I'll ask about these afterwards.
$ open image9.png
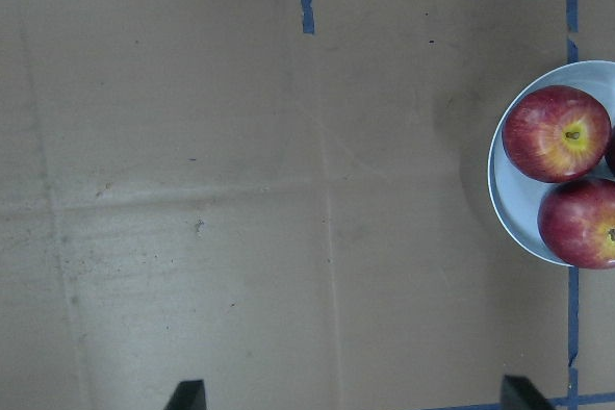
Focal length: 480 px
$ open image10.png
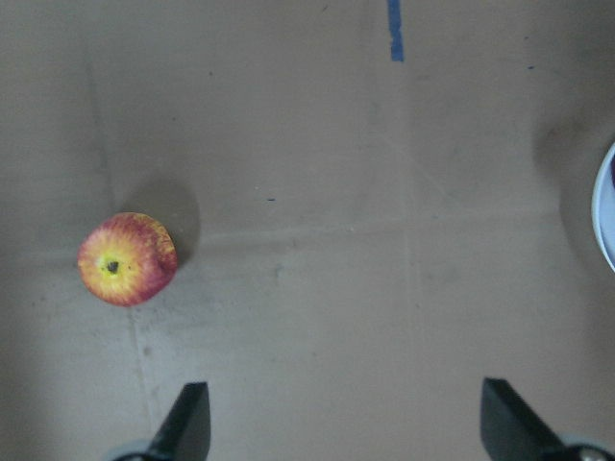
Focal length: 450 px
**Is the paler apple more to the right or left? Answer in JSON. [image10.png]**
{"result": "left"}

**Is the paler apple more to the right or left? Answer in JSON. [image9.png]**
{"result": "right"}

